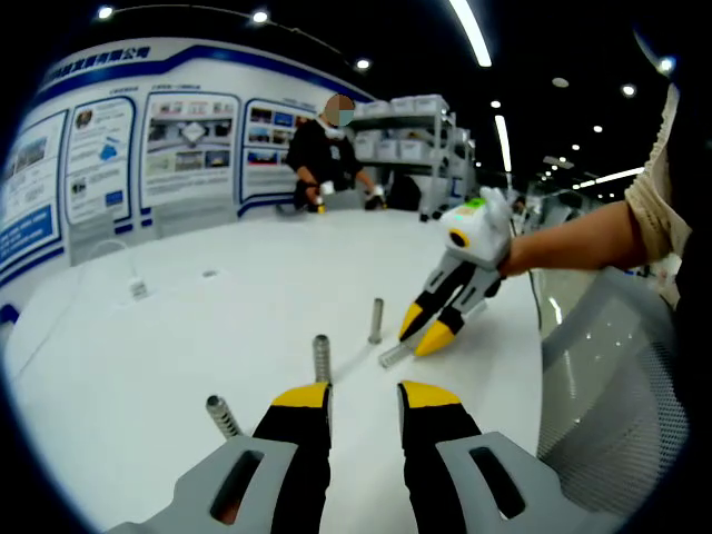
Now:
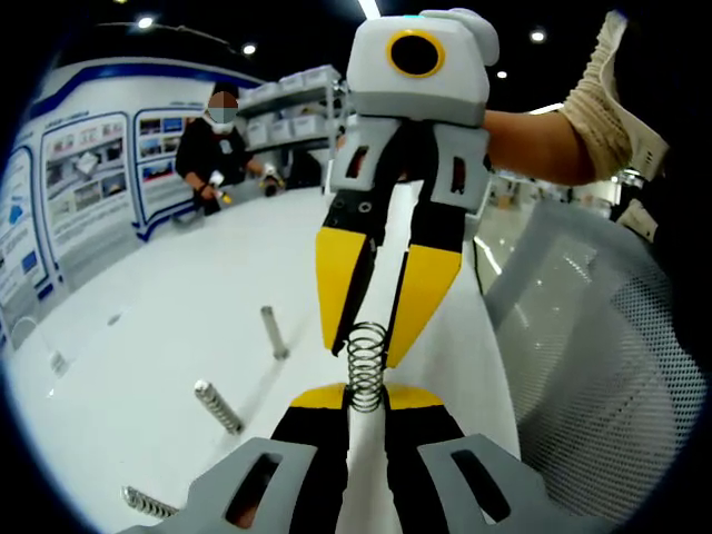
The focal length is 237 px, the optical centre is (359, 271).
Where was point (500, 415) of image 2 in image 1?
[529, 429]
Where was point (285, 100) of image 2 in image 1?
[394, 121]
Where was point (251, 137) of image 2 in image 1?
[358, 149]
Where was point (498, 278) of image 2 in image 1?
[557, 328]
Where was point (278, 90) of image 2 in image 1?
[389, 110]
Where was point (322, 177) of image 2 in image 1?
[420, 204]
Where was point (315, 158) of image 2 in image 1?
[416, 183]
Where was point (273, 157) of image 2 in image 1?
[375, 173]
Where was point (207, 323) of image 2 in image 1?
[309, 301]
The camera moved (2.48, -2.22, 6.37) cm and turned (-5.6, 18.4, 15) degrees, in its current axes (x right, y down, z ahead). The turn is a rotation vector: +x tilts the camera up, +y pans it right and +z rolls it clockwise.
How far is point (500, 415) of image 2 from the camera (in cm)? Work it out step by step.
Match in image 1: (529, 429)
Lens distortion: too large to triangulate
Estimated depth ≈ 13.7 cm
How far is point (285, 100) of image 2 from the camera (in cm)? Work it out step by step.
Match in image 1: (394, 121)
Lens distortion: too large to triangulate
Estimated depth ≈ 204.8 cm
